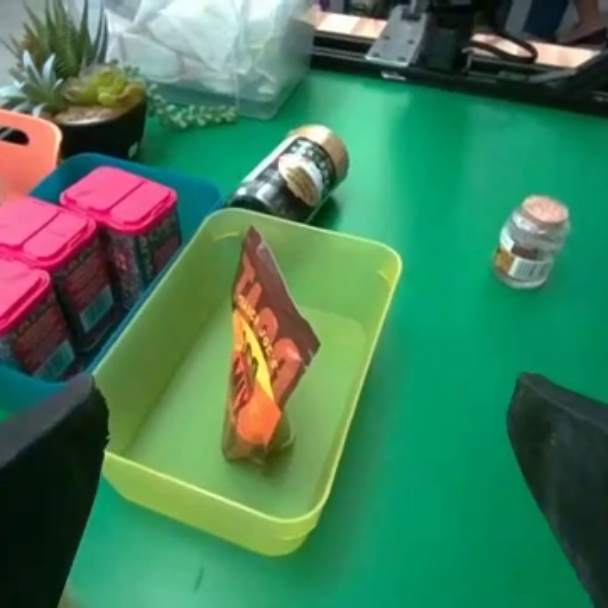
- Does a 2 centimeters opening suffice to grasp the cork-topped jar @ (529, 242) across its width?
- no
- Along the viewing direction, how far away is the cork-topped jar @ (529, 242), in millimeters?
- 380 millimeters from the camera.
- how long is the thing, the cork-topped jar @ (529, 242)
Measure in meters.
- Around 0.068 meters, longest side.
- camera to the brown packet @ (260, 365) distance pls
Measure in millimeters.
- Roughly 246 millimeters from the viewpoint.
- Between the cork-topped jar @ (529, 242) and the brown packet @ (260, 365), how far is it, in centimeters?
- It's about 24.2 centimeters.
